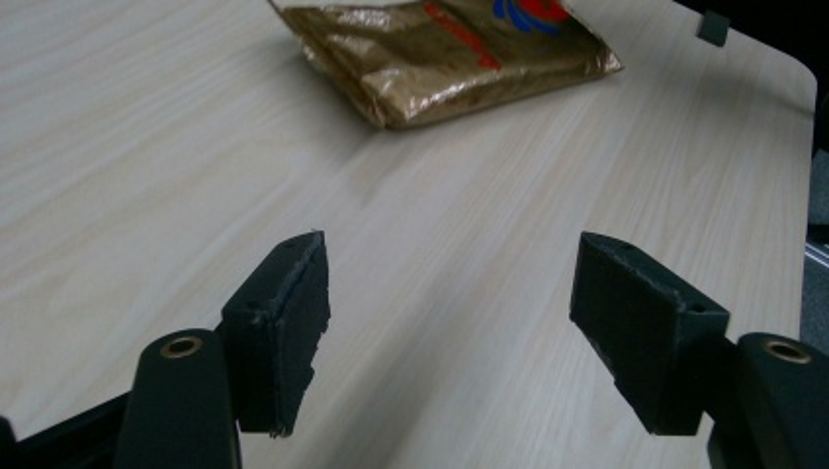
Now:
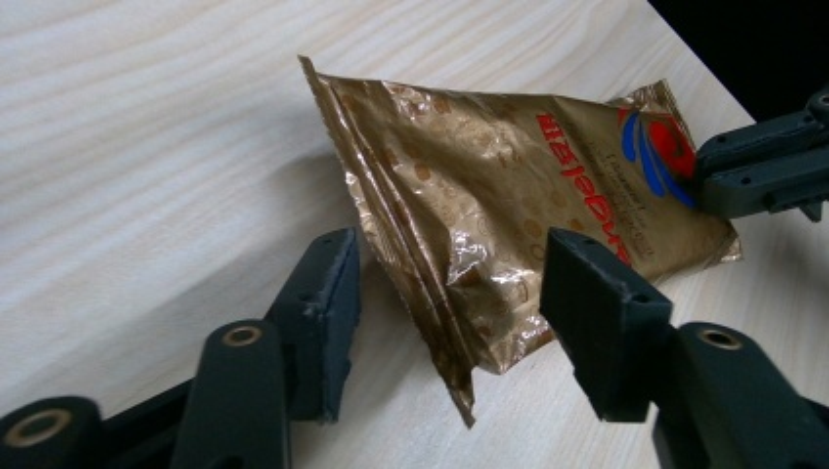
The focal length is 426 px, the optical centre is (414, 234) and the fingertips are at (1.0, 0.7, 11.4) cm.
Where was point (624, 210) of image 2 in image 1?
[495, 41]
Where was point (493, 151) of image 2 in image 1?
[391, 26]
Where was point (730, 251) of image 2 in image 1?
[608, 61]
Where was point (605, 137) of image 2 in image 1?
[479, 9]
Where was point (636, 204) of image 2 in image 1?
[504, 37]
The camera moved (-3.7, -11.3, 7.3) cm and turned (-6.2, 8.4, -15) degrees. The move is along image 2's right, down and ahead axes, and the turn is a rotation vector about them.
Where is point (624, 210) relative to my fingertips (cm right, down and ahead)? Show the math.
Same point in image 1: (495, 41)
Lens distortion: small
With the camera's turn undone = (495, 41) rotated by (6.2, -8.4, 15) degrees = (489, 10)
Shift in y = 10 − 210 = -200 px
Pixels from centre = 10 − 234 = -224 px
Depth = (focal length × move down − pixels from centre × move ahead) / shift = (426 × (-11.3) − (-224) × 7.3) / (-200) = (-4813.8 − (-1635.2)) / (-200) = -3178.6 / (-200) = 15.9 cm
Right of the camera = (x − centre x) × depth / focal length = (624 − 414) × 15.9 / 426 = 7.8 cm
Down from the camera = (y − centre y) × depth / focal length = (210 − 234) × 15.9 / 426 = -0.9 cm
Offset = (right, down, depth) − fingertips = (7.8, -0.9, 15.9) − (1.0, 0.7, 11.4) = (6.8, -1.6, 4.5) cm
Between the fingers? no
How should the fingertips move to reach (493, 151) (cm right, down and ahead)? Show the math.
Same point in image 1: (391, 26)
Lens distortion: small
With the camera's turn undone = (391, 26) rotated by (6.2, -8.4, 15) degrees = (390, -44)
Shift in y = -44 − 151 = -195 px
Pixels from centre = -44 − 234 = -278 px
Depth = (focal length × move down − pixels from centre × move ahead) / shift = (426 × (-11.3) − (-278) × 7.3) / (-195) = (-4813.8 − (-2029.4)) / (-195) = -2784.4 / (-195) = 14.3 cm
Right of the camera = (x − centre x) × depth / focal length = (493 − 414) × 14.3 / 426 = 2.7 cm
Down from the camera = (y − centre y) × depth / focal length = (151 − 234) × 14.3 / 426 = -2.8 cm
Offset = (right, down, depth) − fingertips = (2.7, -2.8, 14.3) − (1.0, 0.7, 11.4) = (1.7, -3.5, 2.9) cm
Between the fingers? no
